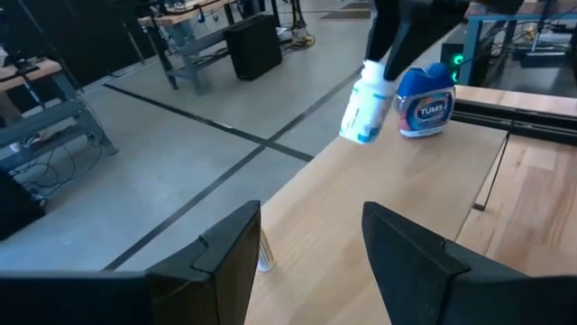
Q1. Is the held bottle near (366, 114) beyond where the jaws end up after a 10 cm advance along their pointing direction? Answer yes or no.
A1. Yes

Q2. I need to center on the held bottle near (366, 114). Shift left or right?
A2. Right

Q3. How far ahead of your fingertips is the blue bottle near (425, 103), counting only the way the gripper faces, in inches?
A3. 10.7 in

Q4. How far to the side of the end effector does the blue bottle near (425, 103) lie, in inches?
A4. Right: 6.2 in

